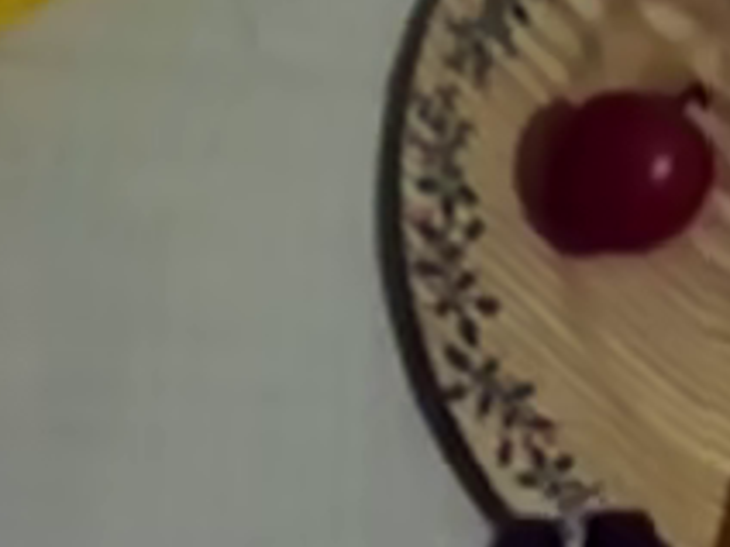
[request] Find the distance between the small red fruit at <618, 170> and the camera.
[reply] 38.9 centimeters
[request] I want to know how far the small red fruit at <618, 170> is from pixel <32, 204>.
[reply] 17.3 centimeters
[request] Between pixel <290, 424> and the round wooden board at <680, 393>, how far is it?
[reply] 12.9 centimeters
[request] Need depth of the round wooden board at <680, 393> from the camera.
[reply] 42.7 centimeters
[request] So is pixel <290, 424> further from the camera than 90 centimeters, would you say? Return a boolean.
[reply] false
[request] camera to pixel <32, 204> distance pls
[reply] 38.4 centimeters
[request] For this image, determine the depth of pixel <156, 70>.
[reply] 40.1 centimeters
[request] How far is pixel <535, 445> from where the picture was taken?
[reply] 40.2 centimeters
